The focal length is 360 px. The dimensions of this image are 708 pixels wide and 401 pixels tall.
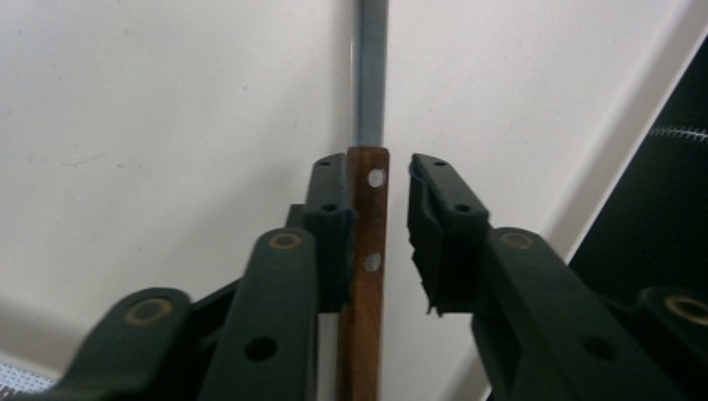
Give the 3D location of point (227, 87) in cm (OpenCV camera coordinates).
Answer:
(-3.8, -3.4, 11.0)

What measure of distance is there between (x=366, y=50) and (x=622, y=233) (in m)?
0.149

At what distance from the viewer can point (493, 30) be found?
13.3 cm

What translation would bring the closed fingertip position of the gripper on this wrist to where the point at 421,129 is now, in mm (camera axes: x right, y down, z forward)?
(14, -28, 19)

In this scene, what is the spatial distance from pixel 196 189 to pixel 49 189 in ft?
0.124

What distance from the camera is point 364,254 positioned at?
0.333 ft

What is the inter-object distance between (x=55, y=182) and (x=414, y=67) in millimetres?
115

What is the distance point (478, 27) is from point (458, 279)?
0.098 meters

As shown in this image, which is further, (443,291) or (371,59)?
(371,59)

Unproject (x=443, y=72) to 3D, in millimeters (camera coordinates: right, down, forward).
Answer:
(32, -46, 130)

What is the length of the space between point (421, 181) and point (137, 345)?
0.069 m

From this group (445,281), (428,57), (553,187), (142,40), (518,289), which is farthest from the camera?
(553,187)

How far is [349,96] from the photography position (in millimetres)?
119

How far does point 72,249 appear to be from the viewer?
0.103 metres

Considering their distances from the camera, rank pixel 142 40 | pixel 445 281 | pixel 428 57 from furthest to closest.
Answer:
pixel 428 57 → pixel 142 40 → pixel 445 281

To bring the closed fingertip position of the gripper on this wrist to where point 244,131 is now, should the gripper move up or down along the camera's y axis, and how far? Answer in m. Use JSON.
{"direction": "up", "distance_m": 0.024}

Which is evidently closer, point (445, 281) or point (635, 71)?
point (445, 281)

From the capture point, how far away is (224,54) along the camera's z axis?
0.108m

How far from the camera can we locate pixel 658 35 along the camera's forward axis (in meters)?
0.157

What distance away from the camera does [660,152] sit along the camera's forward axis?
170mm

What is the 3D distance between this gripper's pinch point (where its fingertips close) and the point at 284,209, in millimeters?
34

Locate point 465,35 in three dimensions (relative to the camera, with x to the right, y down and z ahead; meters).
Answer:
(0.040, -0.060, 0.130)

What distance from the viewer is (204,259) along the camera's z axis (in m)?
0.114

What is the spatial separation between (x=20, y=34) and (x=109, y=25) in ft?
0.066

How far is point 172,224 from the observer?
110mm

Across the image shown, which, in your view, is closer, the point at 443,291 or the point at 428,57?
the point at 443,291

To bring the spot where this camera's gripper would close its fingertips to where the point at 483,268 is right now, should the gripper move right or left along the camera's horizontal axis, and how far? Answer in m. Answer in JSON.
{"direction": "right", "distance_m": 0.017}
